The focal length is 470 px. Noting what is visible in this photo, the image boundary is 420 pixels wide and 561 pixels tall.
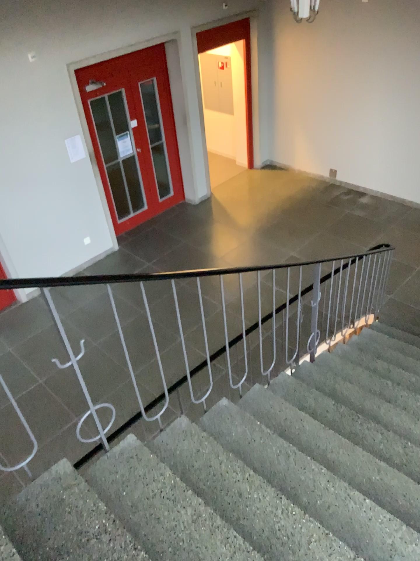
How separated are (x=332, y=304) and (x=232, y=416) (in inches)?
57.6

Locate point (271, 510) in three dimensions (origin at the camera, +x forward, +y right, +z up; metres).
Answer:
(1.92, 0.26, -0.97)

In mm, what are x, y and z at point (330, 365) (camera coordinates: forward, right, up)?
(3512, 911, -686)

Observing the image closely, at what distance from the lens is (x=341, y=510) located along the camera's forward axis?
6.69ft

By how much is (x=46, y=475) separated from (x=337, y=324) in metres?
2.58

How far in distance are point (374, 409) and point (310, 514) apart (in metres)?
1.13

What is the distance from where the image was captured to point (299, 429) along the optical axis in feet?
8.30

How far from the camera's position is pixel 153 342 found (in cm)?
206

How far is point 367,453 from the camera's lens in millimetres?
2482

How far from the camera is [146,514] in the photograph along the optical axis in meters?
1.79

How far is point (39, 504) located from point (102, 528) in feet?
0.87

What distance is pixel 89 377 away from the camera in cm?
430

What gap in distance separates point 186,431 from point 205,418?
0.20m

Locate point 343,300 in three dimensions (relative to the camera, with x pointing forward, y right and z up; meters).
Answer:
(3.72, 1.07, -0.20)

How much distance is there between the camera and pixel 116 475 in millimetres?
1938

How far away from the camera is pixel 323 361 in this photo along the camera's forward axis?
358cm

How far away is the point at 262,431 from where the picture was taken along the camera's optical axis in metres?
2.40
